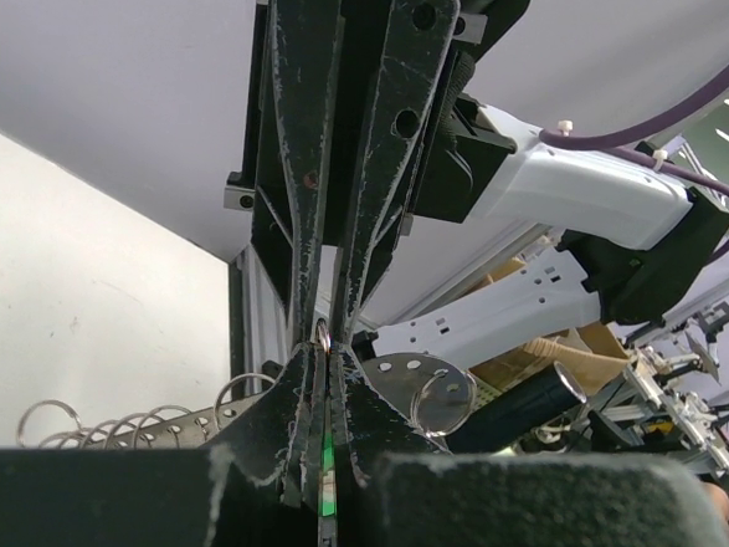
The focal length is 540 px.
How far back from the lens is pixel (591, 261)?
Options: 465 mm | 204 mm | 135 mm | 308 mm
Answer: 465 mm
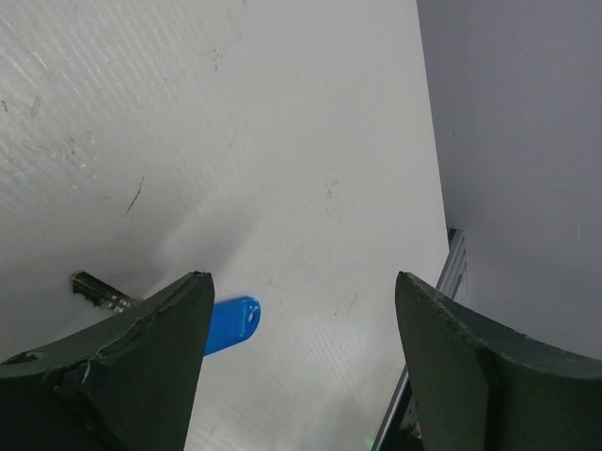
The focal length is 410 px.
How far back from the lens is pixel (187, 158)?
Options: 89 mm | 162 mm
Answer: 162 mm
